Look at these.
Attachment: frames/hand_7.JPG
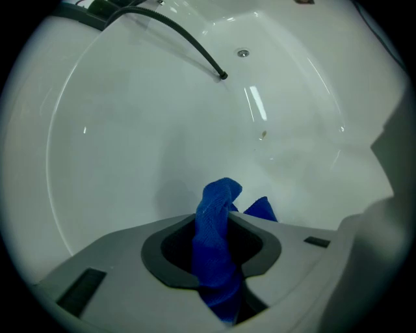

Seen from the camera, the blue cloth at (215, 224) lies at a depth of 76mm.
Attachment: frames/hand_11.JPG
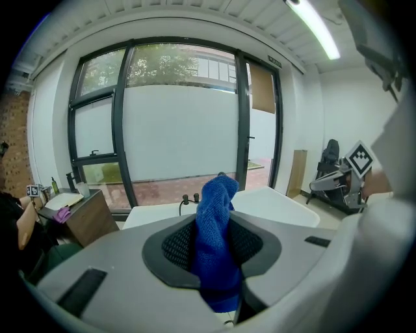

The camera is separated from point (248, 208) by 827mm.
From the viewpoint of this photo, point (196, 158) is 1303mm away.
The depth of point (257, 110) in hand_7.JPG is 327mm.
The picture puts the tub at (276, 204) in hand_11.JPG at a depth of 822mm.
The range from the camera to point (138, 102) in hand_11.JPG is 905mm.
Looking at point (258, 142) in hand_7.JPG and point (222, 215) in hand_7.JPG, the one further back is point (258, 142) in hand_7.JPG.
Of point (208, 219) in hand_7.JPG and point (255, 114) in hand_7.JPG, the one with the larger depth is point (255, 114) in hand_7.JPG.
